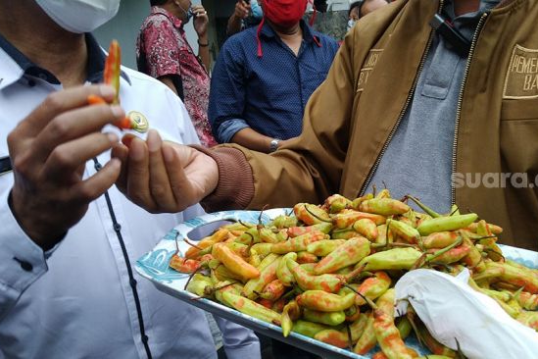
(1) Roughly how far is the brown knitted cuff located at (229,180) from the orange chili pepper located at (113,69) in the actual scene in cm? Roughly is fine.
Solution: Approx. 24cm
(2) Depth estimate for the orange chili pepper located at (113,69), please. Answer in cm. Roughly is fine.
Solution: Approx. 48cm
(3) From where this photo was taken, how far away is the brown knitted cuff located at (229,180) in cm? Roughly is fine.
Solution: Approx. 68cm
